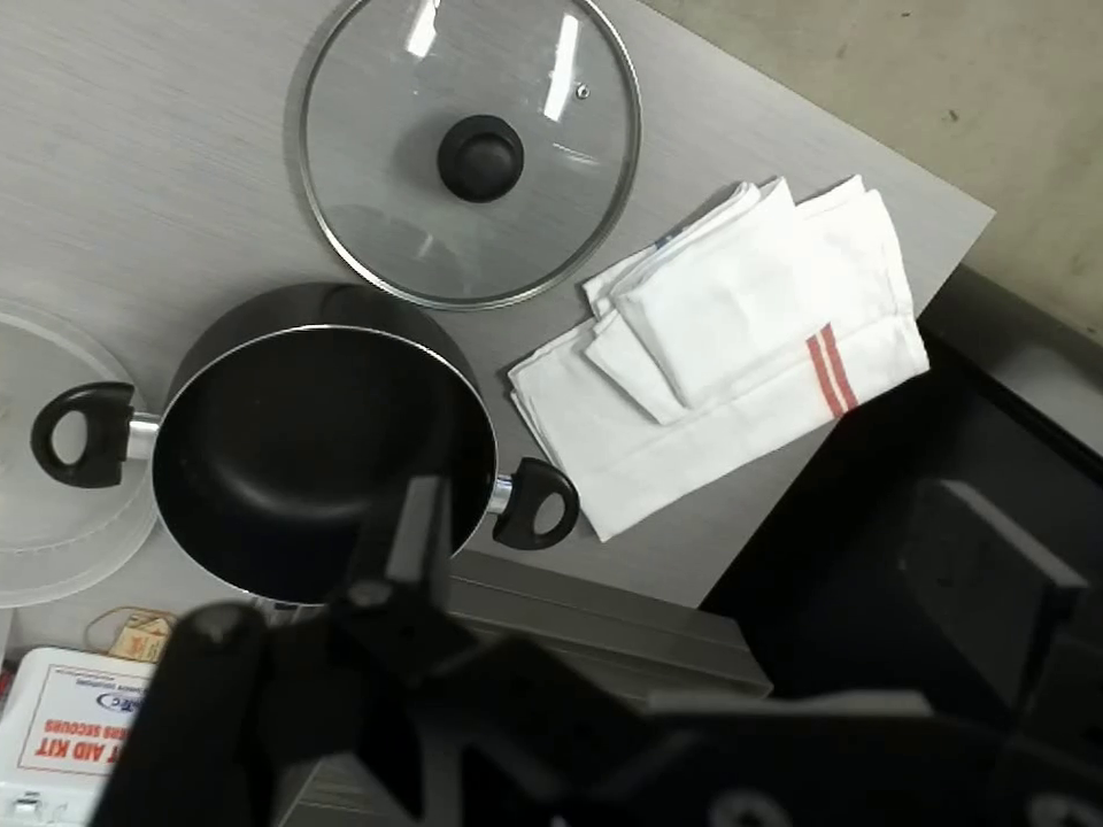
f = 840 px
camera-frame move from the pot handle at 540,480 to the dark round knob at 478,159: 4 cm left, 22 cm up and 10 cm back
The lid at 473,93 is offset from the dark round knob at 478,159, in the camera's directions, by 0 cm left, 5 cm up and 3 cm forward.
